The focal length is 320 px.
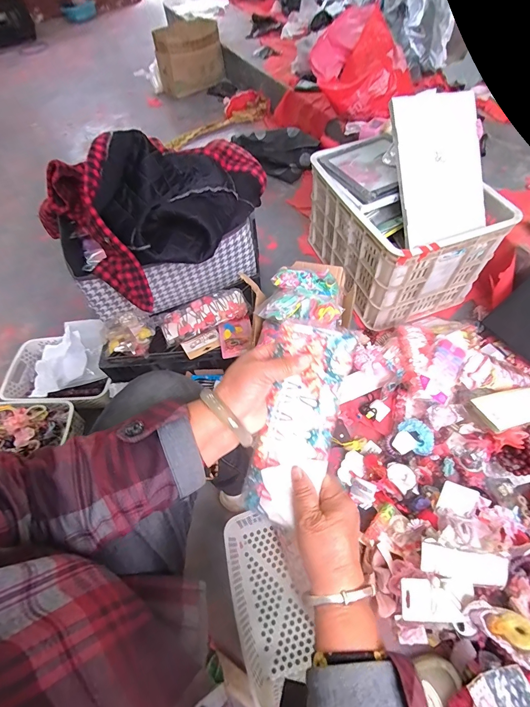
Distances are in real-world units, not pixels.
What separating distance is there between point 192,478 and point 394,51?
153.3 cm

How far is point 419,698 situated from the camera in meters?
0.234

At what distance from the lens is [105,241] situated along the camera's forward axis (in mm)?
596

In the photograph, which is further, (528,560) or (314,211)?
(314,211)

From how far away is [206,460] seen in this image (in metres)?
0.336

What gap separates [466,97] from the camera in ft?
2.595

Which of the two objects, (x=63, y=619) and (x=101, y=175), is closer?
(x=63, y=619)

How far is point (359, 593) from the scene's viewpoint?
0.895 feet

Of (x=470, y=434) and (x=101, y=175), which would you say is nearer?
(x=101, y=175)

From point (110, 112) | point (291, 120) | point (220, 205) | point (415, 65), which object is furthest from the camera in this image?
point (110, 112)

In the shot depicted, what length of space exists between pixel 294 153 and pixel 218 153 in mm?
797

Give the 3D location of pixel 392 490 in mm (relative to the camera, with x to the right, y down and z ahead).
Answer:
(292, 313, 742)

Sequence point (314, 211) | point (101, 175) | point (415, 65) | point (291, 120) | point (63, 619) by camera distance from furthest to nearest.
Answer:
point (291, 120) > point (415, 65) > point (314, 211) > point (101, 175) > point (63, 619)

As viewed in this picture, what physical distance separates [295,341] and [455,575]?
0.572 meters

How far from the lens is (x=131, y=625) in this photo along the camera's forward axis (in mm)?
235

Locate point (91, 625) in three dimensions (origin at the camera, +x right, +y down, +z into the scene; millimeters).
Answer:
(-111, 174, 208)

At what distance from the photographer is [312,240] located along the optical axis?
119.0 cm

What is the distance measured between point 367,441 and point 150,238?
66.3 centimetres

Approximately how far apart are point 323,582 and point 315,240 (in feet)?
3.556

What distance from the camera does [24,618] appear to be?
193 mm

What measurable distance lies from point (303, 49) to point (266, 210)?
3.051ft

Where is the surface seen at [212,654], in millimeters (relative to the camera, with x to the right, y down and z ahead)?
(-55, 314, 339)

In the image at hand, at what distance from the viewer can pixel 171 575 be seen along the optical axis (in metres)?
0.381
